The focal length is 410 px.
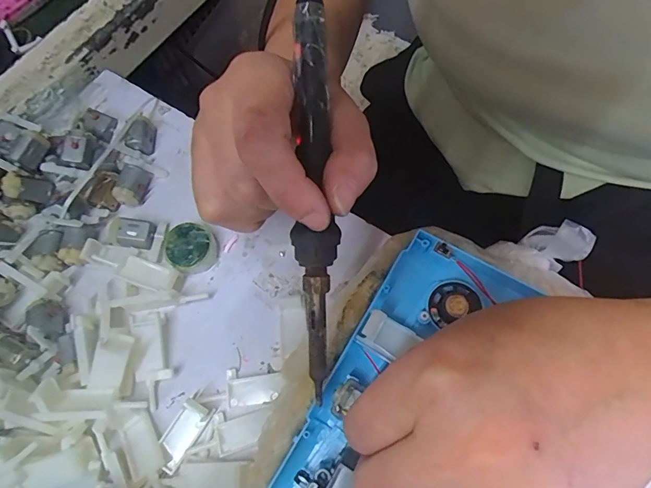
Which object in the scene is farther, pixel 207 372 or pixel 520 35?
pixel 207 372

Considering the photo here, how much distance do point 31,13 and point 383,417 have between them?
0.471 meters

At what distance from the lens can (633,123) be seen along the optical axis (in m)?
0.214

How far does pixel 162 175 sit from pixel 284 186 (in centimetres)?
18.9

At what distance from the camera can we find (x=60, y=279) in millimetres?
276

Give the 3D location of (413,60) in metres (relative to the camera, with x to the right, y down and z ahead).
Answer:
(0.084, -0.175, 0.394)

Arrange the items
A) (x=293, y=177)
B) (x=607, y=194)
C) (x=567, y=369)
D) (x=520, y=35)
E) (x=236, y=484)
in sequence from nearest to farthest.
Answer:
(x=567, y=369)
(x=293, y=177)
(x=520, y=35)
(x=236, y=484)
(x=607, y=194)

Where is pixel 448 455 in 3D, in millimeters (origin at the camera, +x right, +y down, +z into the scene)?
(37, 64, 126)

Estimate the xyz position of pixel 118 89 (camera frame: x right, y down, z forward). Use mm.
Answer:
(-175, -131, 351)

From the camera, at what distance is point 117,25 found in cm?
36.5

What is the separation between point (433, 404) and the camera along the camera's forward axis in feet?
0.429

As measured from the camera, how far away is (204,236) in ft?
0.918

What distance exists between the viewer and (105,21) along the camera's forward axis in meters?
0.364

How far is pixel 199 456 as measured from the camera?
0.239 metres

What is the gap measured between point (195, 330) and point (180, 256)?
50 millimetres

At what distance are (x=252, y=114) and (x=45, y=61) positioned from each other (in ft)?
0.974

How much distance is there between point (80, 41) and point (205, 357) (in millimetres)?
291

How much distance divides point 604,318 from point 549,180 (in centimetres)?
20.2

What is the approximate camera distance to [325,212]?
0.172 m

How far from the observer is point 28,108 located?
1.100 feet

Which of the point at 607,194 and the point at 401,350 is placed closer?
the point at 401,350

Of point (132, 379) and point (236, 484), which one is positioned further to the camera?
point (132, 379)

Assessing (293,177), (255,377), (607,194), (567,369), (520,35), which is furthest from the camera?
(607,194)
